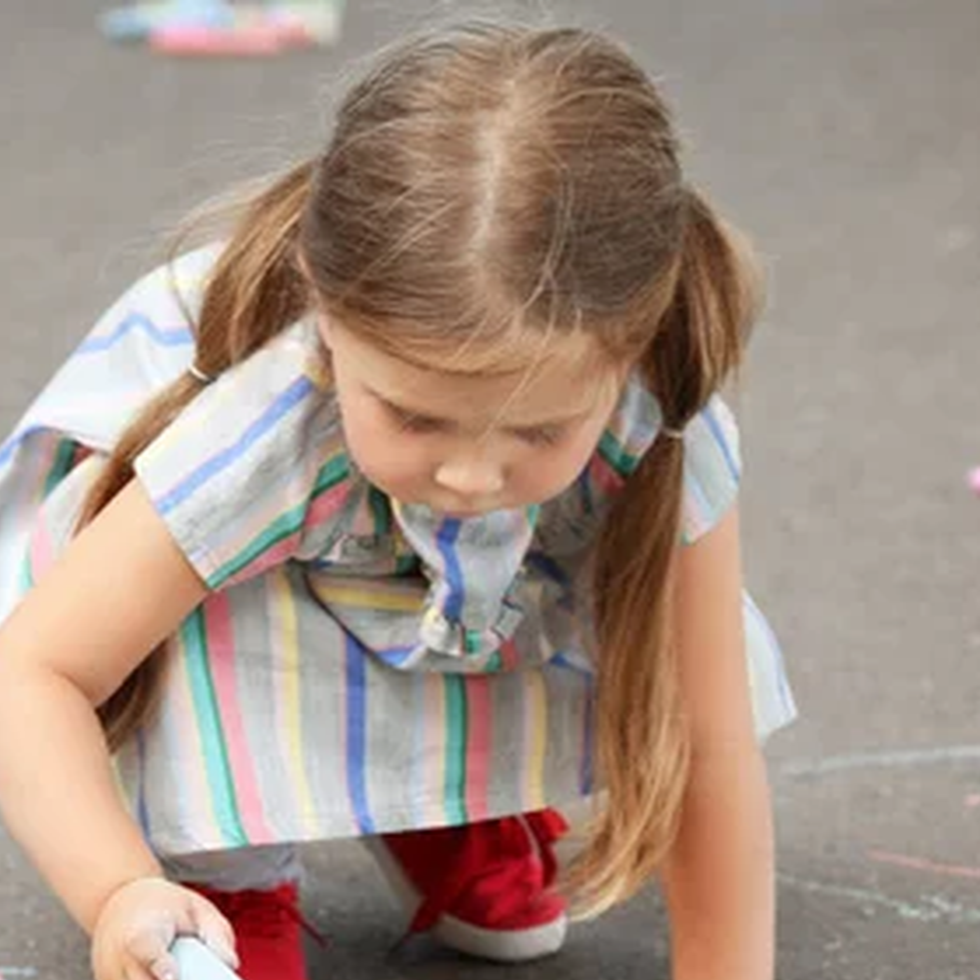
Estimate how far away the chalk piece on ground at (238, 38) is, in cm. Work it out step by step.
Edge pixels: (147, 43), (310, 40)
Physical size: about 16.0 cm
Size in the image = sqrt((310 - 147)^2 + (43 - 40)^2) = 163 px
Focal length: about 6900 px
Depth = focal length * physical size / size in the image = 6900 * 16.0 / 163 = 677.3 cm
